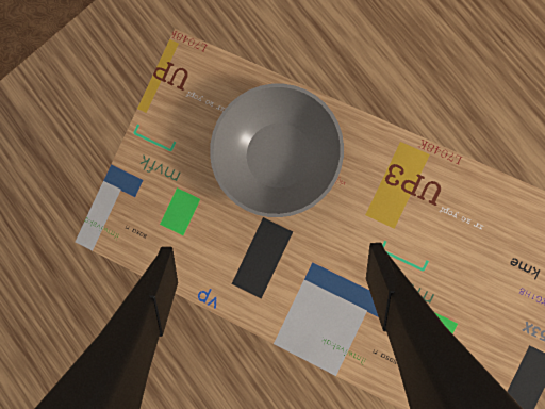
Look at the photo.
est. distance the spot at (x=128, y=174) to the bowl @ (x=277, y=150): 142 millimeters
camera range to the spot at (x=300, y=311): 365 millimeters
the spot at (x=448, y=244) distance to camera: 354 millimeters
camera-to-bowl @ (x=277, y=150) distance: 367 millimeters
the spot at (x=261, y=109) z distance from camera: 359 millimeters
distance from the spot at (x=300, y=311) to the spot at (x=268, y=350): 46 millimeters
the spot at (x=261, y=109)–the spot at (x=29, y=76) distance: 233 millimeters
